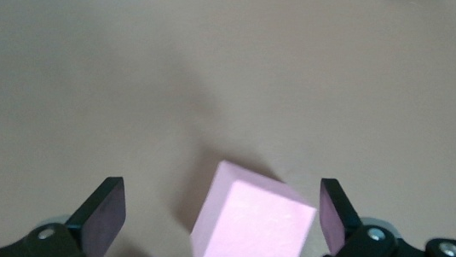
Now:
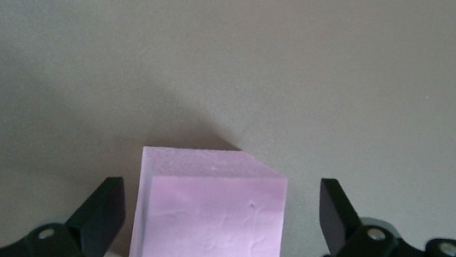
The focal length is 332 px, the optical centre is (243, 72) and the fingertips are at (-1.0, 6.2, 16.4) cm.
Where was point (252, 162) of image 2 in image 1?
[292, 192]
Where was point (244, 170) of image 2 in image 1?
[288, 195]
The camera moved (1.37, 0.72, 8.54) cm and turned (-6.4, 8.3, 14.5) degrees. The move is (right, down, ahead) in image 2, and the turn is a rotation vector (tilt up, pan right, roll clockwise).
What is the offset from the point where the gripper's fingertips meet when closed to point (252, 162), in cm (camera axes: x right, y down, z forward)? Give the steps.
In image 1: (292, 192)
Lens distortion: small
Corrected for the turn = (292, 192) rotated by (6.4, -8.3, -14.5) degrees = (266, 141)
Parallax in y = 141 - 162 = -21 px
Pixels from centre = 141 - 72 = 69 px
Depth = (focal length × move down - pixels from centre × move ahead) / parallax = (332 × 0.72 - 69 × 8.54) / (-21) = (239.04 - 589.26) / (-21) = -350.22 / (-21) = 16.7 cm
Right of the camera = (x - centre x) × depth / focal length = (252 - 243) × 16.7 / 332 = 0.5 cm
Down from the camera = (y - centre y) × depth / focal length = (162 - 72) × 16.7 / 332 = 4.5 cm
Offset = (right, down, depth) - fingertips = (0.5, 4.5, 16.7) - (-1.0, 6.2, 16.4) = (1.5, -1.7, 0.3) cm
Would the fingertips close on that exact spot? maybe
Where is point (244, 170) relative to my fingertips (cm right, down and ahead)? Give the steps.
In image 1: (288, 195)
Lens distortion: small
Corrected for the turn = (288, 195) rotated by (6.4, -8.3, -14.5) degrees = (263, 145)
Parallax in y = 145 - 170 = -25 px
Pixels from centre = 145 - 72 = 73 px
Depth = (focal length × move down - pixels from centre × move ahead) / parallax = (332 × 0.72 - 73 × 8.54) / (-25) = (239.04 - 623.42) / (-25) = -384.38 / (-25) = 15.4 cm
Right of the camera = (x - centre x) × depth / focal length = (244 - 243) × 15.4 / 332 = 0.0 cm
Down from the camera = (y - centre y) × depth / focal length = (170 - 72) × 15.4 / 332 = 4.5 cm
Offset = (right, down, depth) - fingertips = (0.0, 4.5, 15.4) - (-1.0, 6.2, 16.4) = (1.0, -1.7, -1.0) cm
Would the fingertips close on that exact spot? maybe
